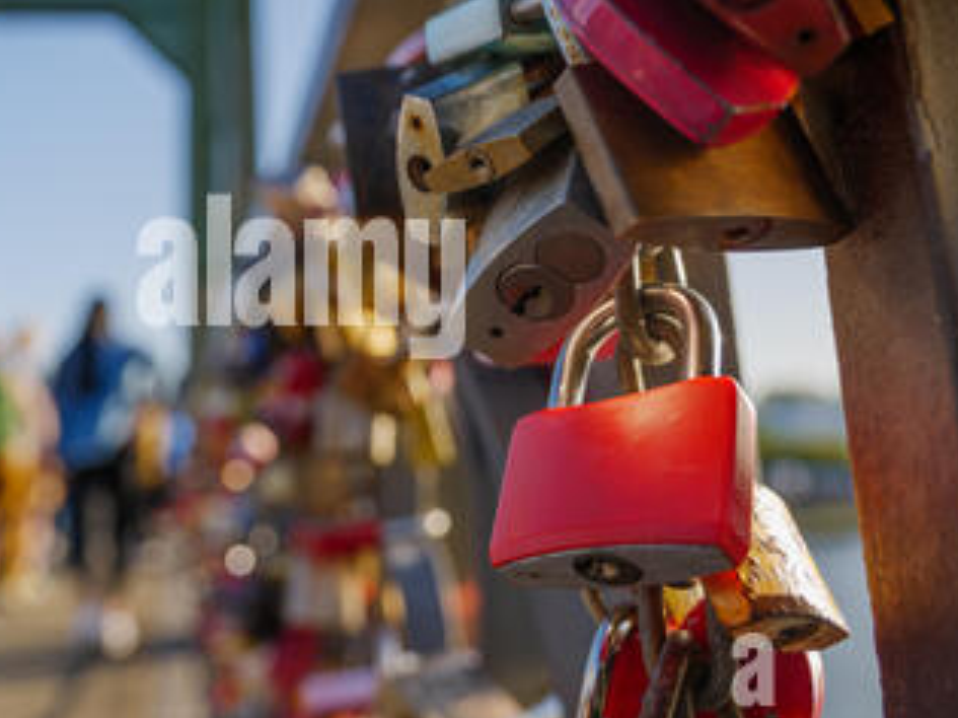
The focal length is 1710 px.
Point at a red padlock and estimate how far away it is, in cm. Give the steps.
Location: (631, 467)
Edges: (533, 582), (719, 333)
Span in the image = sqrt((719 - 533)**2 + (582 - 333)**2) = 311 px
True span ~ 4.7 cm
Depth = focal length * true span / span in the image = 1710 * 4.7 / 311 = 25.8 cm
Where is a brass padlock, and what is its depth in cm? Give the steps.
Location: (697, 177)
Edges: (564, 114), (846, 229)
Span in the image = sqrt((846 - 564)**2 + (229 - 114)**2) = 305 px
True span ~ 4.6 cm
Depth = focal length * true span / span in the image = 1710 * 4.6 / 305 = 25.8 cm
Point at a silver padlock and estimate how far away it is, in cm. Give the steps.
Location: (539, 263)
Edges: (497, 363), (579, 159)
Span in the image = sqrt((579 - 497)**2 + (363 - 159)**2) = 220 px
True span ~ 3.7 cm
Depth = focal length * true span / span in the image = 1710 * 3.7 / 220 = 28.8 cm
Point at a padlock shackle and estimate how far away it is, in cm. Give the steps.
Location: (609, 324)
Edges: (555, 366), (716, 314)
Span in the image = sqrt((716 - 555)**2 + (366 - 314)**2) = 169 px
True span ~ 2.8 cm
Depth = focal length * true span / span in the image = 1710 * 2.8 / 169 = 28.3 cm
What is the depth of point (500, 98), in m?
0.298
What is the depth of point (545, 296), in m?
0.293
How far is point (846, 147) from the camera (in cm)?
28.2
